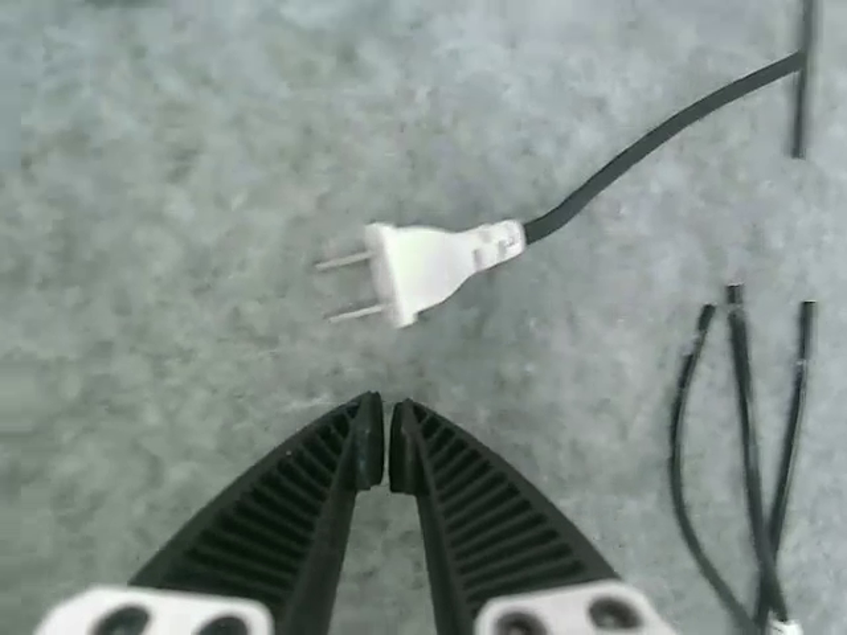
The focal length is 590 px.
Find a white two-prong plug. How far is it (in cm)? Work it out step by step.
Location: (418, 263)
Edges: (420, 226), (422, 310)
Apparent size = sqrt((422 - 420)^2 + (310 - 226)^2) = 84 px
Real size: about 2.1 cm
Distance from the camera = focal length * real size / apparent size = 590 * 2.1 / 84 = 14.8 cm
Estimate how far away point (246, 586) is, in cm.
7.9
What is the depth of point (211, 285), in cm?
13.0
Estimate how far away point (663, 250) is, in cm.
19.8
